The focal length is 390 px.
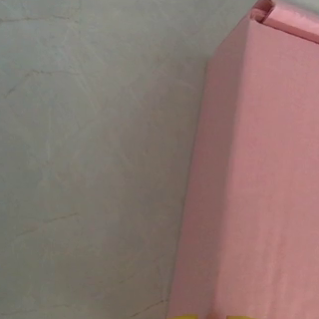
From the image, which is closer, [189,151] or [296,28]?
[296,28]

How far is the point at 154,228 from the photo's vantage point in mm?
126

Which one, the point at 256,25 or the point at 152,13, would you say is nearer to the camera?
the point at 256,25

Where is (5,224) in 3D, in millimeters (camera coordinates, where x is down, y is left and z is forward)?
(18, 41, 110)

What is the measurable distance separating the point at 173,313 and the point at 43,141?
64 millimetres

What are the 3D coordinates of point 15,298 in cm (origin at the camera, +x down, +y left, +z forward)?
(3.8, 3.9, 10.9)

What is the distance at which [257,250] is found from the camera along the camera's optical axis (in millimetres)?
95

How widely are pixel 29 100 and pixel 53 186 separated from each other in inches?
0.97

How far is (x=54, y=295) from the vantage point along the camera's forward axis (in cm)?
11.3

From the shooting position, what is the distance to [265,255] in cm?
9.6

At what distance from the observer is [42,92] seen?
0.117 m

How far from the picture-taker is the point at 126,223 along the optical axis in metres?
0.123

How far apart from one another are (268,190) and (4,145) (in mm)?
72

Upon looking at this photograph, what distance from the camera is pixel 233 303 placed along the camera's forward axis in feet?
0.300

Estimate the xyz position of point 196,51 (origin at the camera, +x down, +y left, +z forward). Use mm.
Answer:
(-37, -13, 137)

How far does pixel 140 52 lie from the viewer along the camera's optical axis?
12.9 cm

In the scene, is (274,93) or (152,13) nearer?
(274,93)

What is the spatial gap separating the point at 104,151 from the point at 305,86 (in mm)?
62

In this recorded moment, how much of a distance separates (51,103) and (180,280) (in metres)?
0.064

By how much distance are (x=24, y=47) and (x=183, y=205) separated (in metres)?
0.066

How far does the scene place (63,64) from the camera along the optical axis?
0.120 m
